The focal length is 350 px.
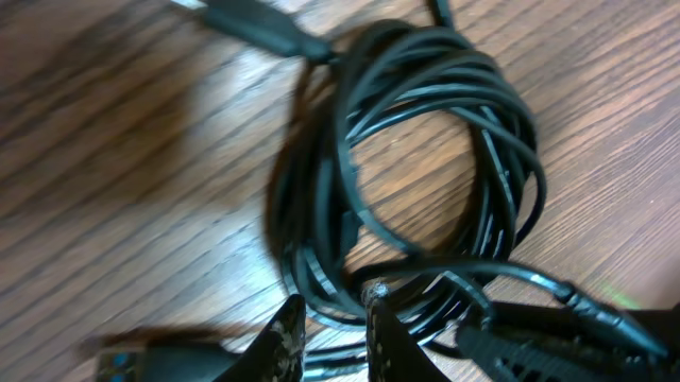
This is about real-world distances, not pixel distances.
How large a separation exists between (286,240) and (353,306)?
34 mm

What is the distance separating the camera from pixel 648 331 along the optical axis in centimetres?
10.4

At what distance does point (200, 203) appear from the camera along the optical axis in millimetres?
104

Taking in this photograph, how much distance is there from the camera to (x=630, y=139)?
0.199 m

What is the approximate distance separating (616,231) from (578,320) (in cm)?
17.7

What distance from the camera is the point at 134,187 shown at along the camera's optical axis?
93 millimetres

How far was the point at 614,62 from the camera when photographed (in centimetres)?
16.3

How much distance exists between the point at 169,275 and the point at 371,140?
8.0 cm

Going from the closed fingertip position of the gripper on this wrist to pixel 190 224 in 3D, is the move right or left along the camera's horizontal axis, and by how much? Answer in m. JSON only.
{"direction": "left", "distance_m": 0.045}

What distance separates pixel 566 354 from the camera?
107 millimetres

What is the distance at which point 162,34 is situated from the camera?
0.270ft

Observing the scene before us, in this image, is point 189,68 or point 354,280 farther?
point 354,280

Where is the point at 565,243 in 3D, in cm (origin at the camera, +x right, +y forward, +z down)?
(14.2, 21.7, 3.3)

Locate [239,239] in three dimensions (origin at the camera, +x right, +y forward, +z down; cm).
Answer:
(-3.4, 11.4, 1.6)

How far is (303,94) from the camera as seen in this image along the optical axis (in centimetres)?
10.4

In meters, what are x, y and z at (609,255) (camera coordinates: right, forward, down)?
(0.199, 0.254, 0.047)

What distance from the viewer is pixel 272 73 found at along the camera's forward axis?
9.7 centimetres

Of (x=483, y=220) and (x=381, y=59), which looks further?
(x=483, y=220)

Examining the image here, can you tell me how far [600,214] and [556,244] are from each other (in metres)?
0.041

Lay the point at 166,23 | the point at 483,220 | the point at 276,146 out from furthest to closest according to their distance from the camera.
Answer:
the point at 483,220 → the point at 276,146 → the point at 166,23

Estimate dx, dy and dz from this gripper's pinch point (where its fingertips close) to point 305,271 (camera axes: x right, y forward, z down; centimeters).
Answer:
(-1.1, 2.1, -0.7)

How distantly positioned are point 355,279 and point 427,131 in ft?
0.202

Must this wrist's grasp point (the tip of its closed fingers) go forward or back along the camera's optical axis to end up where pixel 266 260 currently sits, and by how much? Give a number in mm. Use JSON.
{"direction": "forward", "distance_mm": 27}

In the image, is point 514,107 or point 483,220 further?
point 483,220

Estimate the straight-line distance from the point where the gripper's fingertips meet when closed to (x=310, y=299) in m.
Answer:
0.029

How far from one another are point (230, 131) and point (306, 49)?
0.032m

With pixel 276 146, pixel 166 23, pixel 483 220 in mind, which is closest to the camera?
pixel 166 23
